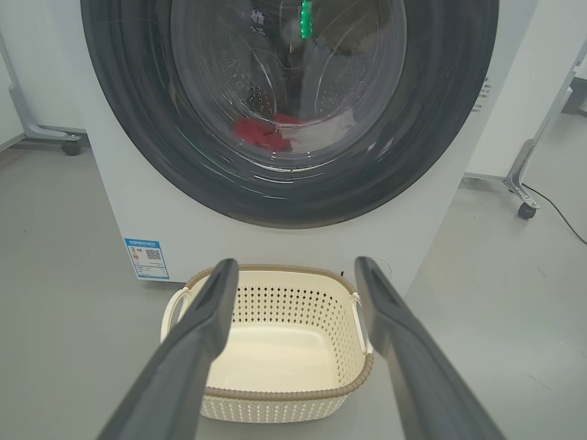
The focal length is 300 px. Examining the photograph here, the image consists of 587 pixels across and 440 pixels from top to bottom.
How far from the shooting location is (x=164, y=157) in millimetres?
379

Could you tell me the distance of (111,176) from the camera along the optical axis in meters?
0.431

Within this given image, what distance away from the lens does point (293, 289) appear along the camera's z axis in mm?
479

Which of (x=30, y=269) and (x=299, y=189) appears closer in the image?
(x=299, y=189)

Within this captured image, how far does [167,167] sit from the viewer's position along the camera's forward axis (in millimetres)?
383

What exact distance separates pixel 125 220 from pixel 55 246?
0.316 metres

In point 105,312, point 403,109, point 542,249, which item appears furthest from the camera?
point 542,249

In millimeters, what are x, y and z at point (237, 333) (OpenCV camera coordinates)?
(-96, 196, 511)

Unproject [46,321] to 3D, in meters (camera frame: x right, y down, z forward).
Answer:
(-0.430, 0.177, 0.499)

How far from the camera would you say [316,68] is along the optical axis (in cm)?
38.6

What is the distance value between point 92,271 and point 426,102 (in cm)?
66.6

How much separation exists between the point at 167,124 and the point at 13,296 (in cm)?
48.2

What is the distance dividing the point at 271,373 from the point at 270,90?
0.415 metres

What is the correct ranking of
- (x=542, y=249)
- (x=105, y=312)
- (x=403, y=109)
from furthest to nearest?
(x=542, y=249), (x=105, y=312), (x=403, y=109)

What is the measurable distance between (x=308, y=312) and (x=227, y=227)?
0.643ft

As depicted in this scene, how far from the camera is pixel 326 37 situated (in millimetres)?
367

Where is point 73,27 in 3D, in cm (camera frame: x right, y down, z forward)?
(-24.7, -21.8, 33.3)

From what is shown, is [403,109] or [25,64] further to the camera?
[25,64]

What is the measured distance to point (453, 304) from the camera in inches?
23.65

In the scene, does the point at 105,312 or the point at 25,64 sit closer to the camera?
the point at 105,312

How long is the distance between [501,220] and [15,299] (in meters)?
1.184

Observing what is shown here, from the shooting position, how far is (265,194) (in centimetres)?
40.0

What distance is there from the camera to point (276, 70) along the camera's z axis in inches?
15.38
